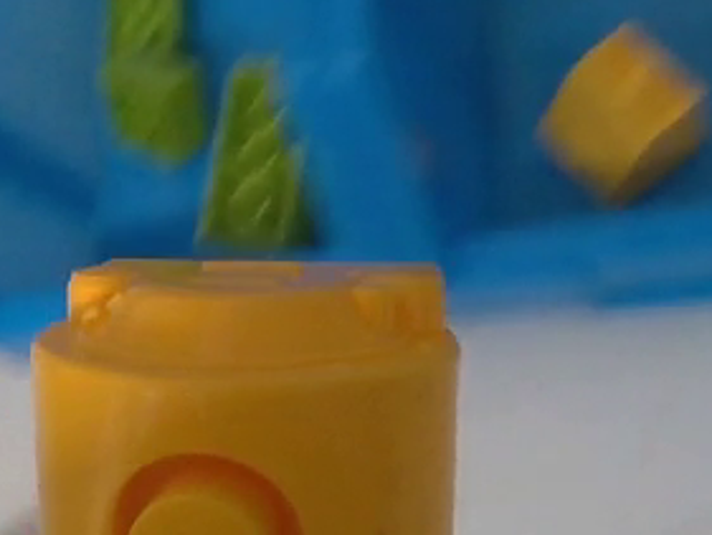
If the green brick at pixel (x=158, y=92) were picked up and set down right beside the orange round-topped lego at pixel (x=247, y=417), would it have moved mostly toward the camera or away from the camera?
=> Toward the camera
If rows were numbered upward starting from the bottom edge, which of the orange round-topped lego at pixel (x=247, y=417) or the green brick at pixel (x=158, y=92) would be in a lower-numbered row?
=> The orange round-topped lego
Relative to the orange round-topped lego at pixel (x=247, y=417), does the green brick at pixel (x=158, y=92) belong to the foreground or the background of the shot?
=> The background
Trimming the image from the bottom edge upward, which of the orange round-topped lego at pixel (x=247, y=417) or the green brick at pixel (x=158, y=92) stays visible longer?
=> The green brick
